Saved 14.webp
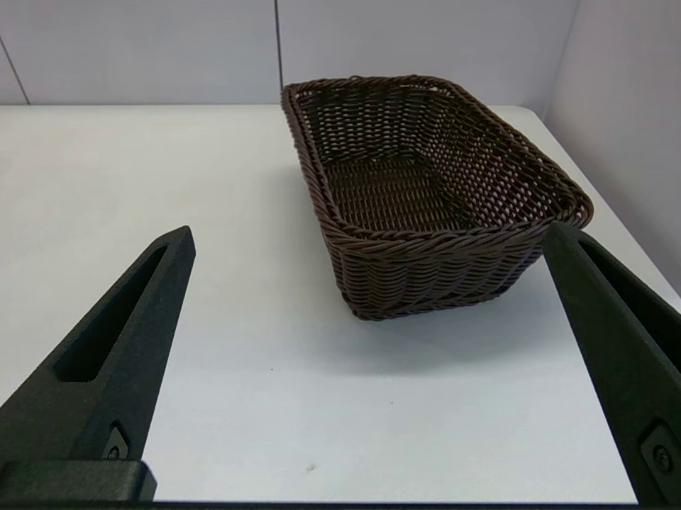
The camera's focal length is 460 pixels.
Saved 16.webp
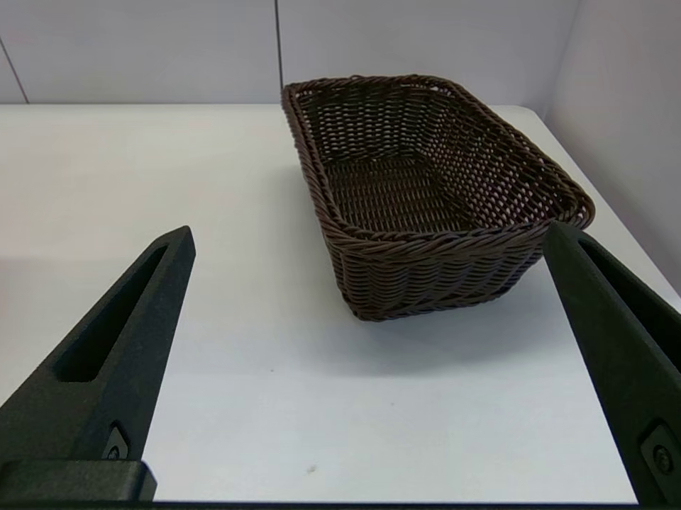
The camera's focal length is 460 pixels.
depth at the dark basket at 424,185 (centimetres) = 49.0
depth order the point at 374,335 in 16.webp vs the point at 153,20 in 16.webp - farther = point at 153,20 in 16.webp
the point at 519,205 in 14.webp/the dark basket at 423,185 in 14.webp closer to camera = point at 519,205 in 14.webp
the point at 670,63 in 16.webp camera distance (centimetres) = 43.9
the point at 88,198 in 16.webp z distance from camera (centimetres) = 48.3
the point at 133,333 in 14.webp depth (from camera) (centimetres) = 8.4
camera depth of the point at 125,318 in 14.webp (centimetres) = 9.2
